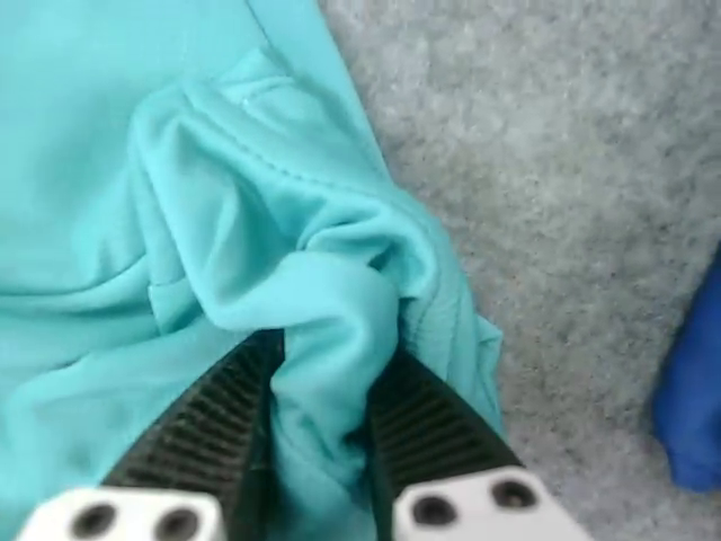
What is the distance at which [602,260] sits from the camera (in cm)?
12.3

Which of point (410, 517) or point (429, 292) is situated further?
point (429, 292)

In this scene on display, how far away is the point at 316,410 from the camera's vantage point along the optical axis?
0.325 ft

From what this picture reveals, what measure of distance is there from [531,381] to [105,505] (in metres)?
0.098

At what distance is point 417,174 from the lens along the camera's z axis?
0.383ft

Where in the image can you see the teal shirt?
(168, 224)

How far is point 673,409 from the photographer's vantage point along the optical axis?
0.382ft

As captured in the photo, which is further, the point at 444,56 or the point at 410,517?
the point at 444,56

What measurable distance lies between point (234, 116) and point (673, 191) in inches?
3.93

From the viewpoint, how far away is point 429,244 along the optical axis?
0.100 m

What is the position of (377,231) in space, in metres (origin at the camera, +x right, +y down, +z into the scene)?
(0.005, -0.007, 0.100)

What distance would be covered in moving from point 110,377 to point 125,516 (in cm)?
5.6

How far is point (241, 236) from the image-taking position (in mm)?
105

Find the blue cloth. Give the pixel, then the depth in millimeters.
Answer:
(688, 406), 114 millimeters

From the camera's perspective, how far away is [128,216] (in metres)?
0.113

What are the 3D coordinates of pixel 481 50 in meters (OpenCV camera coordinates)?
(0.027, -0.046, 0.111)

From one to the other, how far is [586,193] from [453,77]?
0.134 ft

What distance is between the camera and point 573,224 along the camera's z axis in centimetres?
12.0
